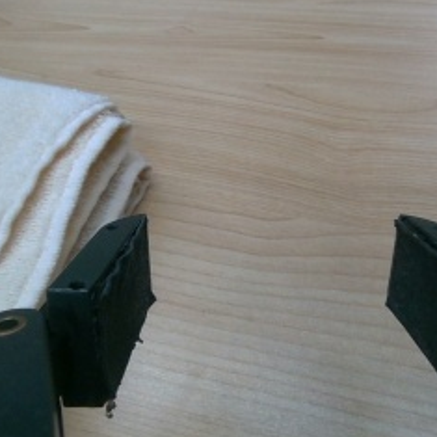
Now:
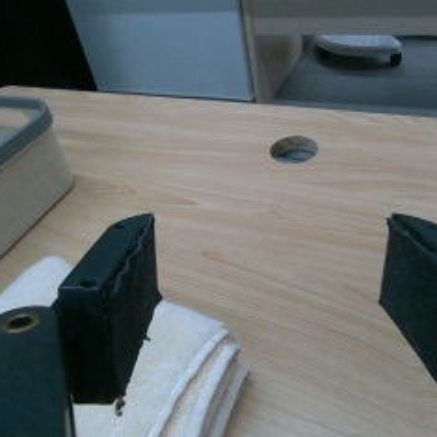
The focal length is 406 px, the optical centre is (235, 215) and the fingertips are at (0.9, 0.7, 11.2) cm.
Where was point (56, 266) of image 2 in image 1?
out of view
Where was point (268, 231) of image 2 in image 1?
[177, 45]
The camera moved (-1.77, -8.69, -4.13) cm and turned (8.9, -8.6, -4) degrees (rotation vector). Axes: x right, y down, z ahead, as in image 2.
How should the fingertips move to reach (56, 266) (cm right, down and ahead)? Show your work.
In image 1: out of view, so can't triangulate
Depth by eye ≈ 26.2 cm
Right of the camera = (x - centre x) · depth / focal length = (56 - 235) · 26.2 / 406 = -11.6 cm
Down from the camera = (y - centre y) · depth / focal length = (266 - 215) · 26.2 / 406 = 3.3 cm
From the fingertips = (right, down, depth) - fingertips = (-11.6, 3.3, 26.2) - (0.9, 0.7, 11.2) = (-12.5, 2.6, 15.0) cm
Between the fingers? no
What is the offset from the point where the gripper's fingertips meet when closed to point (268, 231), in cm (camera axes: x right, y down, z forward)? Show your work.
In image 1: (177, 45)
Lens distortion: small
Without the rotation = (177, 45) rotated by (-8.9, 8.6, 4) degrees = (249, 115)
Parallax in y = 115 - 231 = -116 px
Pixels from centre = 115 - 215 = -100 px
Depth = (focal length · move down - pixels from centre · move ahead) / parallax = (406 · (-8.69) - (-100) · (-4.13)) / (-116) = (-3528.14 - 413) / (-116) = -3941.14 / (-116) = 34.0 cm
Right of the camera = (x - centre x) · depth / focal length = (268 - 235) · 34.0 / 406 = 2.8 cm
Down from the camera = (y - centre y) · depth / focal length = (231 - 215) · 34.0 / 406 = 1.3 cm
From the fingertips = (right, down, depth) - fingertips = (2.8, 1.3, 34.0) - (0.9, 0.7, 11.2) = (1.9, 0.6, 22.8) cm
Between the fingers? no
